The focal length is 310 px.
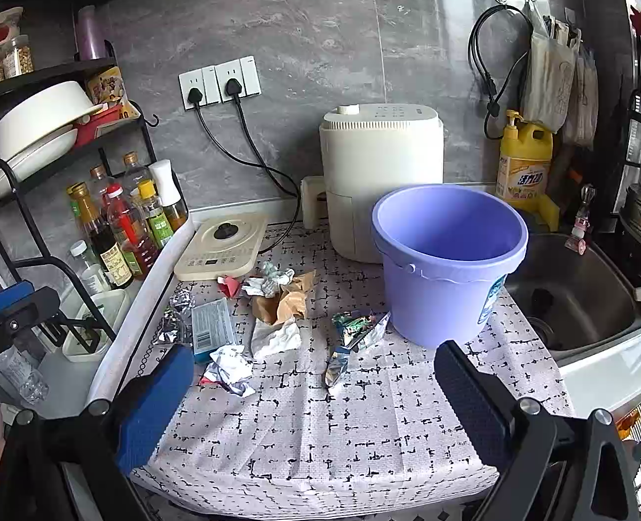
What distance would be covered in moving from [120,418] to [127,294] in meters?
0.58

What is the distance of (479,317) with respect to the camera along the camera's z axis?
1.103 feet

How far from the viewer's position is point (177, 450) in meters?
0.29

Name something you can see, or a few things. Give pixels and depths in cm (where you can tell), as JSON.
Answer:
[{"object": "table", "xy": [343, 433], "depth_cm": 30.9}, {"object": "purple bucket", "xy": [449, 264], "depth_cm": 27.2}, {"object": "sink", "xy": [576, 299]}]

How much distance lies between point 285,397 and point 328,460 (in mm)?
103

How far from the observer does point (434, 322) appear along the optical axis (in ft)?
1.12

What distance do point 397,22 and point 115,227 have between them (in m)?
0.72

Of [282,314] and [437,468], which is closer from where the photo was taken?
[437,468]

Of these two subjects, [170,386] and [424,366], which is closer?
[170,386]

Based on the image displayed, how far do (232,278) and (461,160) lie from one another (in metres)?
0.57

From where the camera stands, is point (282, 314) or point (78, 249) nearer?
point (282, 314)

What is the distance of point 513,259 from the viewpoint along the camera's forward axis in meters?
0.27

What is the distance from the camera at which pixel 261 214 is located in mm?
703

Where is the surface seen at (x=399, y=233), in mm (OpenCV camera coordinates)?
(115, -38, 434)

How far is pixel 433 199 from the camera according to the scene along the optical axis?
16.55 inches

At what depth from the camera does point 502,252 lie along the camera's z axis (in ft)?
1.18

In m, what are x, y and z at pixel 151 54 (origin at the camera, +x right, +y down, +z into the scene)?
(-0.376, -0.462, 0.491)

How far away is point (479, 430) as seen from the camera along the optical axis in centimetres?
7.3
